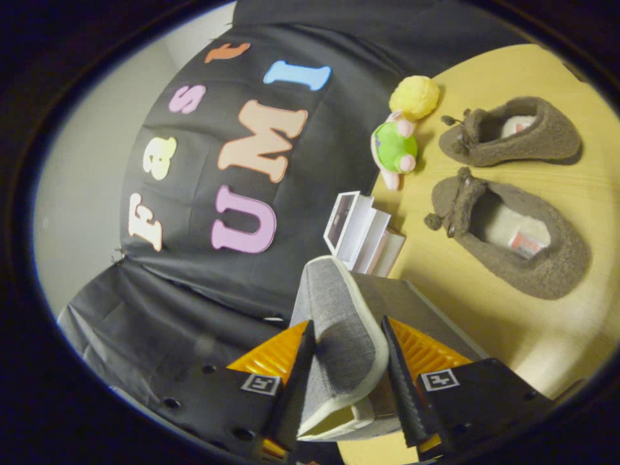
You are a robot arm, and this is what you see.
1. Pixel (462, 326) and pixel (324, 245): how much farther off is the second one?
79.8 centimeters
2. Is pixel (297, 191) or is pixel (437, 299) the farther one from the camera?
Pixel (297, 191)
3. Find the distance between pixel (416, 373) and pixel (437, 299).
22.0 centimeters
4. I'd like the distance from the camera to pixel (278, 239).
98.6 centimeters
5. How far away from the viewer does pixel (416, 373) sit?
6.4 centimeters
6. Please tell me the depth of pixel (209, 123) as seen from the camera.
80.9 centimeters
